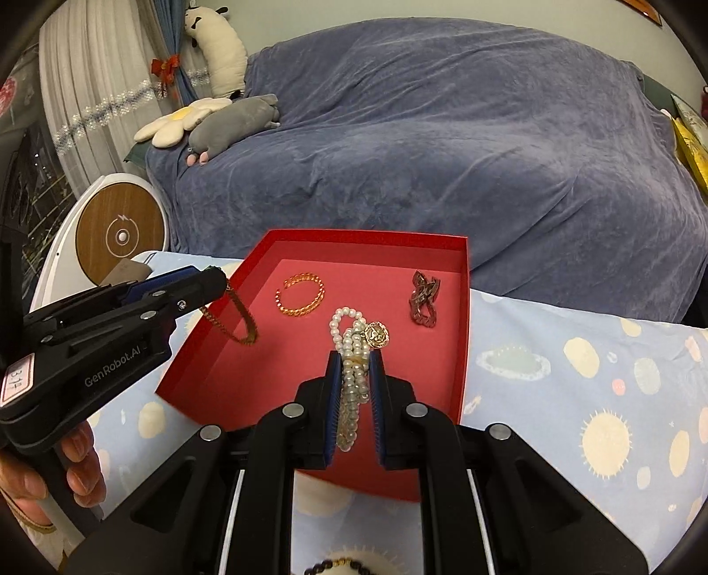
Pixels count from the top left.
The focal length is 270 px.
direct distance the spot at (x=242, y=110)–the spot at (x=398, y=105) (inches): 25.2
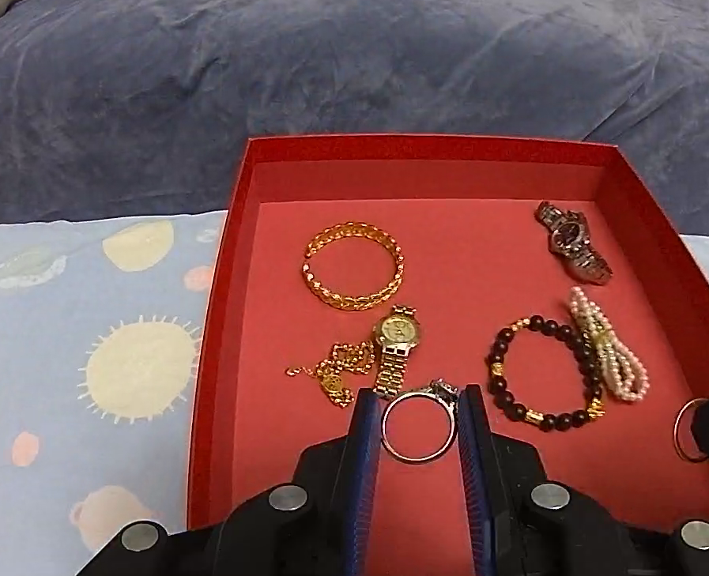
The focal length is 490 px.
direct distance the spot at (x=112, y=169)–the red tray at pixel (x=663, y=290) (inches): 30.1
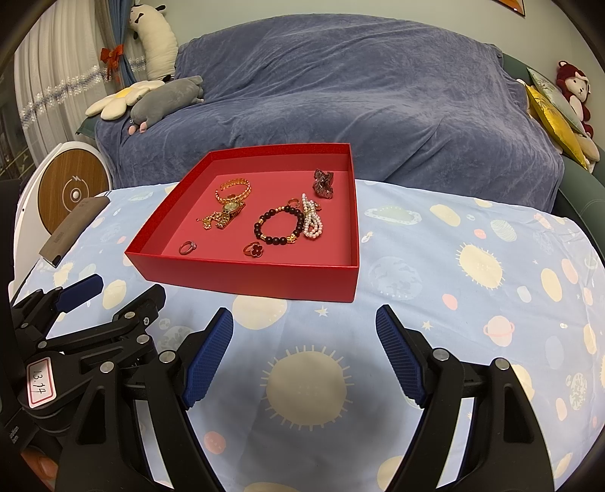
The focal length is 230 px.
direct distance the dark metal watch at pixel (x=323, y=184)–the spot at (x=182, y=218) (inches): 8.2
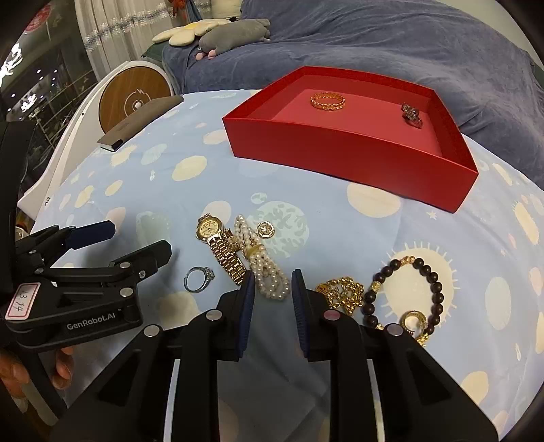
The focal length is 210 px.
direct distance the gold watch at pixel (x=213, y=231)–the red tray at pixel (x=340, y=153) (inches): 4.8
